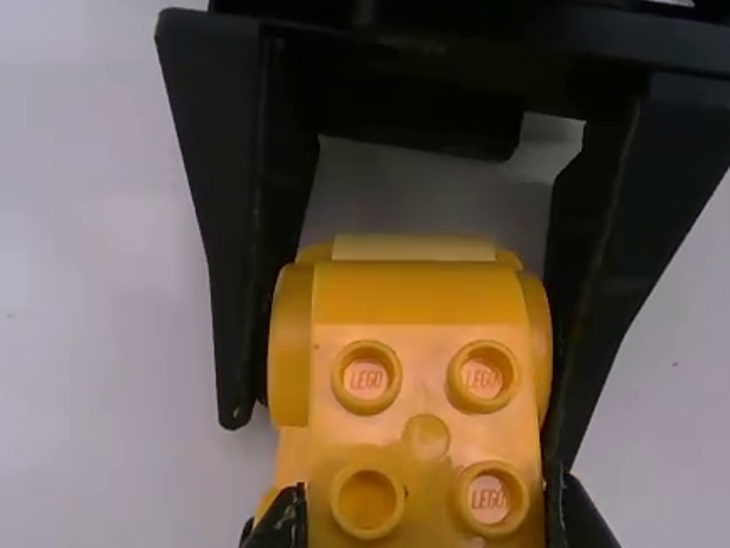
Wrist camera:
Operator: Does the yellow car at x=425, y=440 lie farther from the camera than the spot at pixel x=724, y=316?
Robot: no
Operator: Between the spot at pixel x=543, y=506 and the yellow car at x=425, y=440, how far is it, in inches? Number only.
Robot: 0.7
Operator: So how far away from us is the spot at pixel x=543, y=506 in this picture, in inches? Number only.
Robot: 3.4
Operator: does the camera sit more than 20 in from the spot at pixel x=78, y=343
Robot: no
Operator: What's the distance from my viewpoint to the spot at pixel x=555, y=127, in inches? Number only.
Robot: 7.2
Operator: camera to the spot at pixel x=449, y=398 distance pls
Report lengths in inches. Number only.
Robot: 3.6
